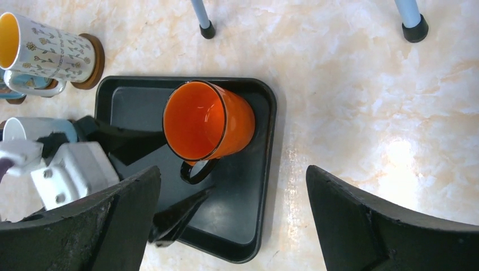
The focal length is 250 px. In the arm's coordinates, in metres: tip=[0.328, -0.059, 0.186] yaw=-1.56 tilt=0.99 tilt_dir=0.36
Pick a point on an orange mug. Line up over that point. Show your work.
Orange mug: at (208, 116)
Spot straight below the gripper: (297, 158)
Gap right in the picture ≈ -0.113 m
Gap up in the picture ≈ 0.055 m
Picture right, in the arm's axes = (cos(yaw), sin(yaw)) = (cos(-1.56), sin(-1.56)) = (0.011, -1.000)
Picture up, in the arm's axes = (-sin(yaw), cos(yaw)) = (1.000, 0.011)
Move = gap right × picture right + gap up × picture up = -0.113 × (0.011, -1.000) + 0.055 × (1.000, 0.011) = (0.054, 0.114) m
Goal = tip + move = (0.328, -0.059) + (0.054, 0.114) = (0.382, 0.055) m
Distance to move = √(0.054² + 0.114²) = 0.126 m
Lined up already (within 0.02 m)? 0.126 ≥ 0.02, so no
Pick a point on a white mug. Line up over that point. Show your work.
White mug: at (48, 53)
Spot straight below the gripper: (297, 158)
Gap right in the picture ≈ -0.376 m
Gap up in the picture ≈ 0.160 m
Picture right, in the arm's axes = (cos(yaw), sin(yaw)) = (cos(-1.56), sin(-1.56)) = (0.011, -1.000)
Picture up, in the arm's axes = (-sin(yaw), cos(yaw)) = (1.000, 0.011)
Move = gap right × picture right + gap up × picture up = -0.376 × (0.011, -1.000) + 0.160 × (1.000, 0.011) = (0.156, 0.378) m
Goal = tip + move = (0.328, -0.059) + (0.156, 0.378) = (0.484, 0.319) m
Distance to move = √(0.156² + 0.378²) = 0.409 m
Lined up already (within 0.02 m)? 0.409 ≥ 0.02, so no
